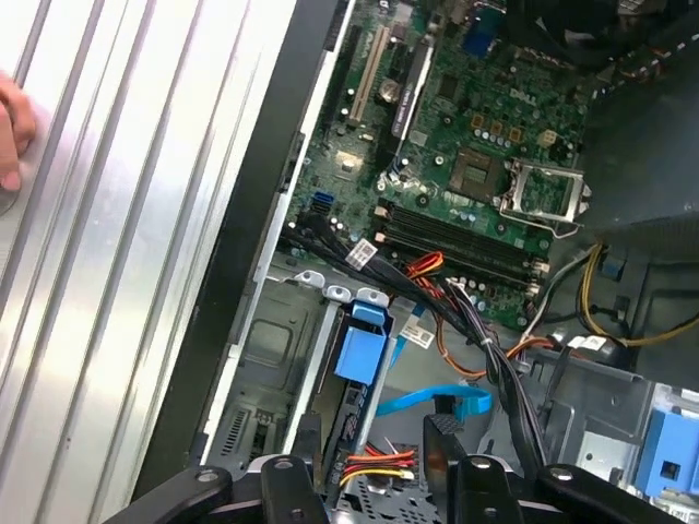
what is distance between pixel <31, 25> and the ribbed aluminium table near <130, 219>
18.1 cm
Any idea how far pixel <134, 393> is from pixel <284, 341>?
13.4 cm
what depth is the ribbed aluminium table near <130, 219> at
36.5 cm
camera to pixel <196, 341> distance pls
20.0 cm
Tell me the distance from the viewpoint to pixel <38, 306>.
35.4 cm
